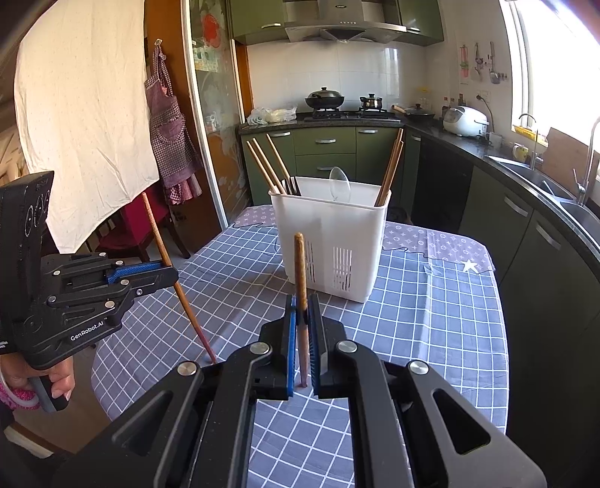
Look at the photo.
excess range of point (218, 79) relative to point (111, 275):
105.4 centimeters
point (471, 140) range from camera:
100.8 centimeters
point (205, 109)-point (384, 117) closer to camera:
point (205, 109)
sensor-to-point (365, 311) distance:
31.2 centimeters
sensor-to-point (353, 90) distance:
174.0 centimeters
